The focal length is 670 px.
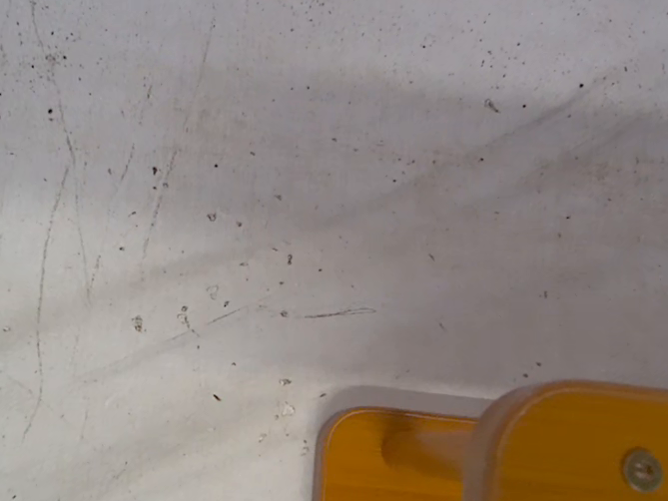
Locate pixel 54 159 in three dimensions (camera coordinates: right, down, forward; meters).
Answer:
(-0.119, -0.037, 0.274)

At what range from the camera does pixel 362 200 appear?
304 mm

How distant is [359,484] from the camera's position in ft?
0.870

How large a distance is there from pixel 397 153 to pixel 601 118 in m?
0.092

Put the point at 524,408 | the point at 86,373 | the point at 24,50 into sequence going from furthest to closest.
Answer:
the point at 24,50
the point at 86,373
the point at 524,408

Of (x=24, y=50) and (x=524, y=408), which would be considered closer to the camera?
(x=524, y=408)

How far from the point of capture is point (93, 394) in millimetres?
255

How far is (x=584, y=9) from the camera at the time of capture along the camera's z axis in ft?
1.155

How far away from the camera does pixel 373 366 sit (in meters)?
0.287

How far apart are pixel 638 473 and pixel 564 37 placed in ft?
0.791

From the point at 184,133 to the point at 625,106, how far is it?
0.640 ft

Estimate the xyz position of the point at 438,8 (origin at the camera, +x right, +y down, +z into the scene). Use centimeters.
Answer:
(4.1, -9.8, 33.5)

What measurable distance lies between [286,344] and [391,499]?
0.071 meters

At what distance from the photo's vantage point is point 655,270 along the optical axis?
328 millimetres

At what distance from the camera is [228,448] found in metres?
0.264

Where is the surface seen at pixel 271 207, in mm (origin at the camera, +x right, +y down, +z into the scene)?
(-29, -17, 293)

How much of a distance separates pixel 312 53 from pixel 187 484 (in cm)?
18.3

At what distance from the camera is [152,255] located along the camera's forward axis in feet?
0.902

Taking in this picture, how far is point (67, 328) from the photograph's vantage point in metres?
0.258

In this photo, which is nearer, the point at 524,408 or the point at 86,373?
the point at 524,408

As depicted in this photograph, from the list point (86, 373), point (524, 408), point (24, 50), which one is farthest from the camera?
point (24, 50)

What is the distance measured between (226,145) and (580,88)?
15.9 cm
